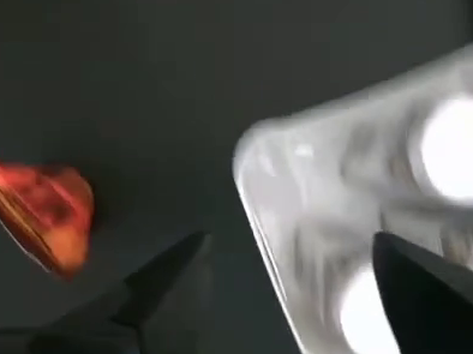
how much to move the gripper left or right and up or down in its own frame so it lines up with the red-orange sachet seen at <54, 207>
left by 0.115 m, down by 0.027 m
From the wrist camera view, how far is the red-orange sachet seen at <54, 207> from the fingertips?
0.147 m
